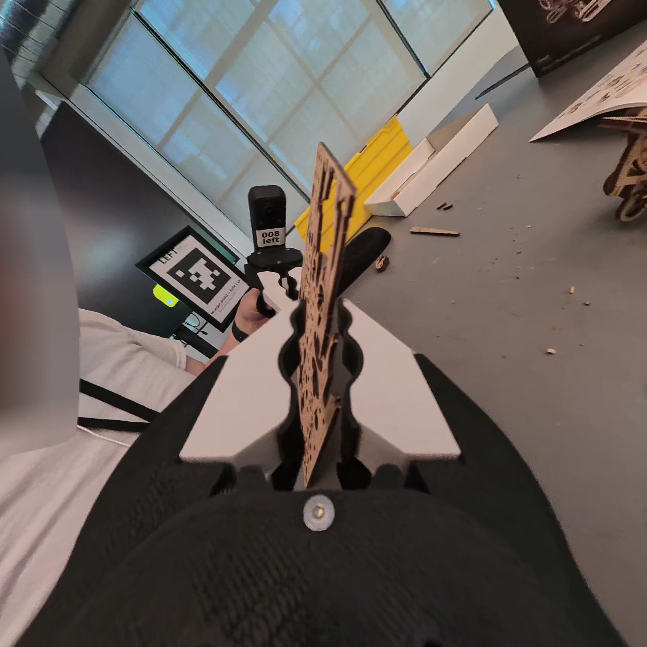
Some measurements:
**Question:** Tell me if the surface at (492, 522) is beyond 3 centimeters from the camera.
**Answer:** yes

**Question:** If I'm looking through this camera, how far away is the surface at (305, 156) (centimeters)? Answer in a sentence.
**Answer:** The surface at (305, 156) has a depth from the camera of 269.8 centimeters.

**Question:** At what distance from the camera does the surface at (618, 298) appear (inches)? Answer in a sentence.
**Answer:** The depth of the surface at (618, 298) is 4.7 inches.

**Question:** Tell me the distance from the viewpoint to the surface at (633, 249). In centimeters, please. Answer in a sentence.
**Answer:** The camera sees the surface at (633, 249) at a depth of 12.9 centimeters.

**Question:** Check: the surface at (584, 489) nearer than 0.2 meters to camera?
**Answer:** yes

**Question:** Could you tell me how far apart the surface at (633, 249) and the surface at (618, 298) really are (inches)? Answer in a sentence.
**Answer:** A string stretched from the surface at (633, 249) to the surface at (618, 298) would measure 1.2 inches.

